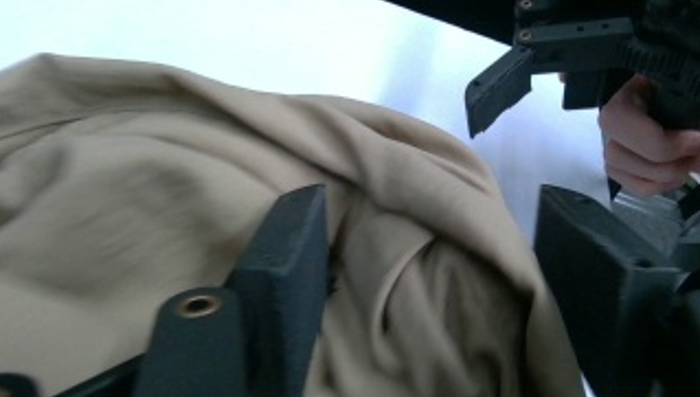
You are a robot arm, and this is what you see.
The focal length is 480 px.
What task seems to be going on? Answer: Handling or folding fabric
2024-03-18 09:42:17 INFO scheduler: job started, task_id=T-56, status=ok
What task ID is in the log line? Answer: T-56
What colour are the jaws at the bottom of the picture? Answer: The jaws are black.
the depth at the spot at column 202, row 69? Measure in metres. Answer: 0.312 metres.
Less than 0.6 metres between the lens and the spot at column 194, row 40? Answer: Yep.
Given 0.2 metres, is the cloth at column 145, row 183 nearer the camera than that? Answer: Yep.
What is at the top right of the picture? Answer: It is a hand holding a black gripper device.
